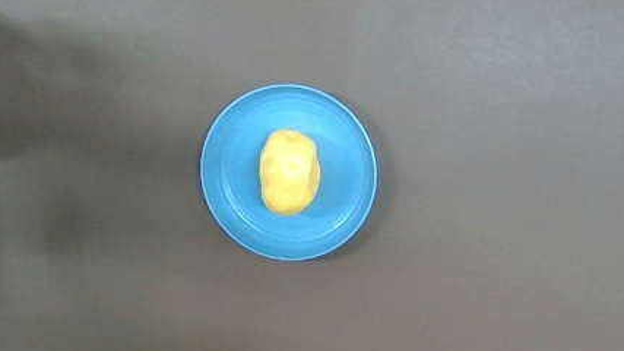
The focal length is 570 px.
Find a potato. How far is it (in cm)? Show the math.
Position in the image: (288, 174)
Edges: (290, 129), (290, 214)
Span in pixels = 214 - 129 = 85 px
Actual span: about 9.3 cm
Distance = focal length * actual span / span in pixels = 570 * 9.3 / 85 = 62.4 cm
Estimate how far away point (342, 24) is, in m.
0.627
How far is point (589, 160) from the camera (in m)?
0.641
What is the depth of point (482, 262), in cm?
66.6
